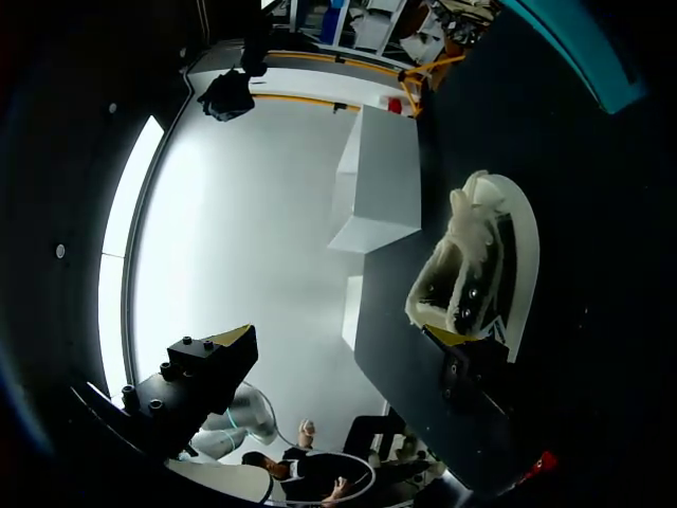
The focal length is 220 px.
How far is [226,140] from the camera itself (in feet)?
5.273

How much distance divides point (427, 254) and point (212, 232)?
161.5 centimetres

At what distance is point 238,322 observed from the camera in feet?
4.869

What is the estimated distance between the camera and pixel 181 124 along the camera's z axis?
157.6 centimetres

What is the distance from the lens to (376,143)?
0.430m

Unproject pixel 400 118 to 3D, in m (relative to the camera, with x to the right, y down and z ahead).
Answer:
(0.145, -0.320, 0.457)

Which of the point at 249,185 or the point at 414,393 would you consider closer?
the point at 414,393

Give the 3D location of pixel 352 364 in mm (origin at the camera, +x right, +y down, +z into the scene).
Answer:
(97, 882, 1581)

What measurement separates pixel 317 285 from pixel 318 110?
1530 mm

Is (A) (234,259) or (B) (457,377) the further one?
(A) (234,259)

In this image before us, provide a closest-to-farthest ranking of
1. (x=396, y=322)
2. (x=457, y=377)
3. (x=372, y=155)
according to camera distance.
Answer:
(x=457, y=377), (x=372, y=155), (x=396, y=322)

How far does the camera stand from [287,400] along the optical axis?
1461mm

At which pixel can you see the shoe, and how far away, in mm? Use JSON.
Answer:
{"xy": [481, 264], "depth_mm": 165}

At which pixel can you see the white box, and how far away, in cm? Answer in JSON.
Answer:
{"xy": [386, 179], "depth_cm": 42.2}

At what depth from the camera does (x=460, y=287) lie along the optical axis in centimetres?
15.8

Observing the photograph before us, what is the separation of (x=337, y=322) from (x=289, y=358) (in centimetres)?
46.6

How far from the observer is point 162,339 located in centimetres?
135.0

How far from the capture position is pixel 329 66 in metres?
1.585

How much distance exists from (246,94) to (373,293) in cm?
138.4
